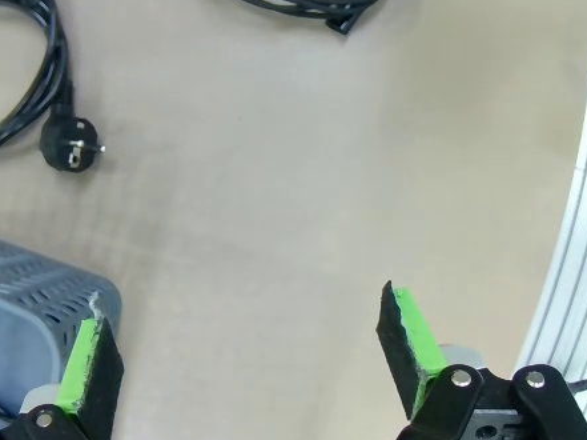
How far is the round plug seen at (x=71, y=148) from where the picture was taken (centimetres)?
29.0 cm
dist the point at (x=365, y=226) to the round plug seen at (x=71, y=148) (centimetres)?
20.5 cm
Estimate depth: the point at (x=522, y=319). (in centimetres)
33.9 cm
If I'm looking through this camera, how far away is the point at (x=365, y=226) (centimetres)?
33.0 cm
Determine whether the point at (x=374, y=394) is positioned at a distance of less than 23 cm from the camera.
No
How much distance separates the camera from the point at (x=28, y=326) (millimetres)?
327 mm
